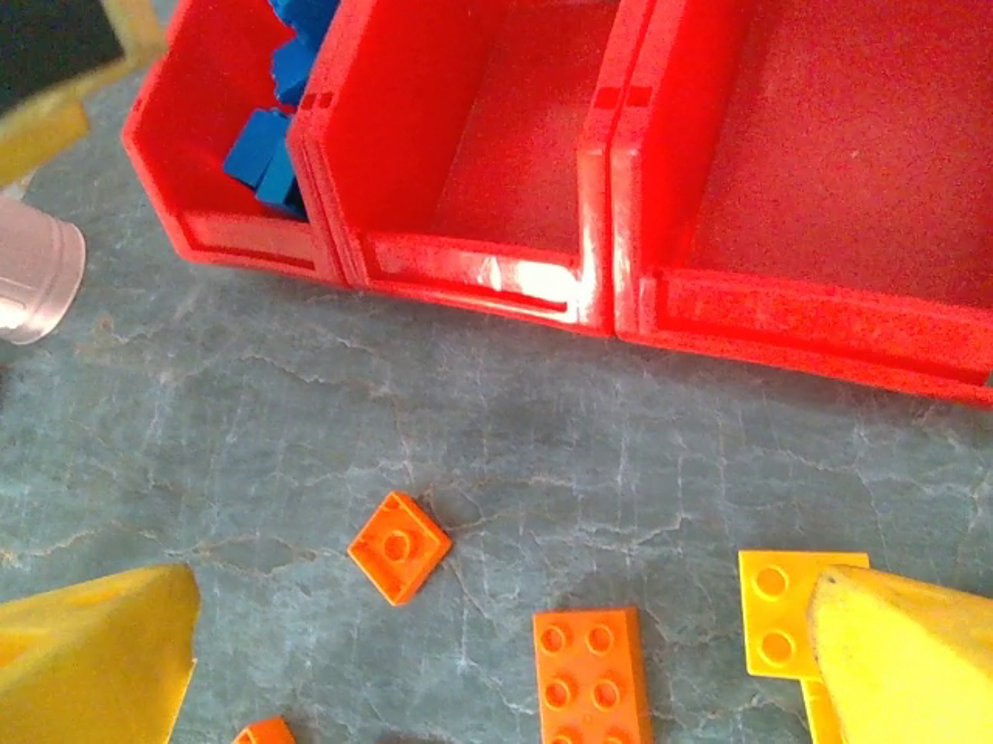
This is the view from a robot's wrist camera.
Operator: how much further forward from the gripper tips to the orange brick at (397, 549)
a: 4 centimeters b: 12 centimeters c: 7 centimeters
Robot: b
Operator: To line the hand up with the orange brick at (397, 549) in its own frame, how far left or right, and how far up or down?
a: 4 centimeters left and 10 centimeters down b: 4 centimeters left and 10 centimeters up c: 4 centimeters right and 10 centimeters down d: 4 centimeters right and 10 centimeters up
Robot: a
